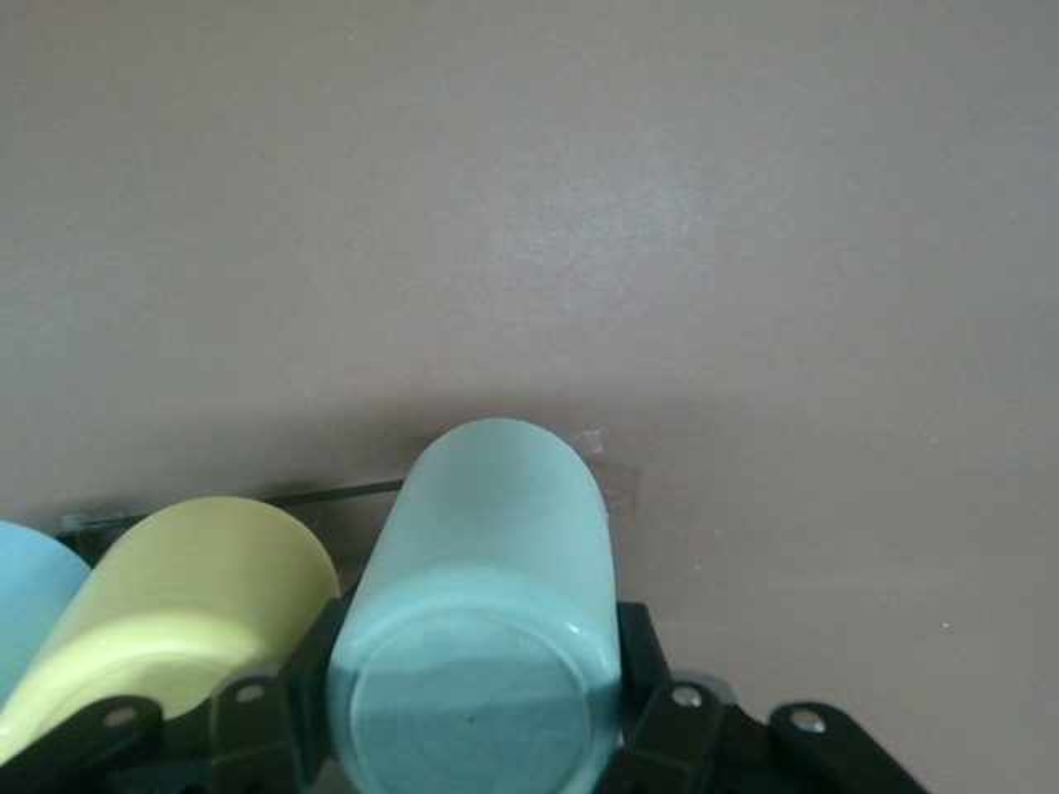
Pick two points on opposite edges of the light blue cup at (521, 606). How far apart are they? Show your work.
Physical size ≈ 5.3 cm
Edges: (351, 606), (614, 606)
Size in pixels = 614 - 351 = 263 px
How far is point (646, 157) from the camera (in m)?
0.268
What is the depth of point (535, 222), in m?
0.270
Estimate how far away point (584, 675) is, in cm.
11.6
